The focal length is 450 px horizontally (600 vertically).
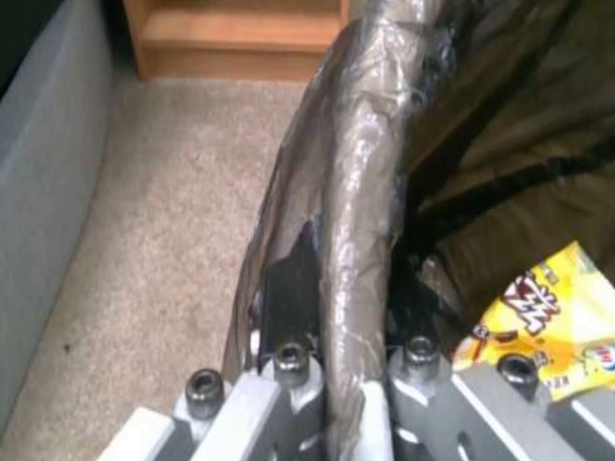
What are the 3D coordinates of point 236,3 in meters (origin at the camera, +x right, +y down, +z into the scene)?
(-0.144, -0.348, 0.902)

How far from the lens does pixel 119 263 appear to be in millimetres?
648

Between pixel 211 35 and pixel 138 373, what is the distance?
504 mm

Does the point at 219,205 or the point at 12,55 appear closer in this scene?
the point at 12,55

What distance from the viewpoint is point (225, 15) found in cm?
87.7

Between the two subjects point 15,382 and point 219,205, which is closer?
point 15,382

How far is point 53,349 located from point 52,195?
155 mm

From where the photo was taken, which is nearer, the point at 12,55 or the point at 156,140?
the point at 12,55

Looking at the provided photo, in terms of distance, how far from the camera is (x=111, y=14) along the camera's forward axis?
87.6cm

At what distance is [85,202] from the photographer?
0.68 metres

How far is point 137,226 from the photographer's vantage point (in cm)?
68.4

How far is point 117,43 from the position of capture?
91.9cm

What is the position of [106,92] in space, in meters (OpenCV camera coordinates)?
(-0.368, -0.191, 0.803)

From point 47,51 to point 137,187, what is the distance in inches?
7.84

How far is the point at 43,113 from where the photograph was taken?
568 mm

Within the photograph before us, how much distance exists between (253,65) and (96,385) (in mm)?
528

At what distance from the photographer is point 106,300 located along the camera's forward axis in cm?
61.5

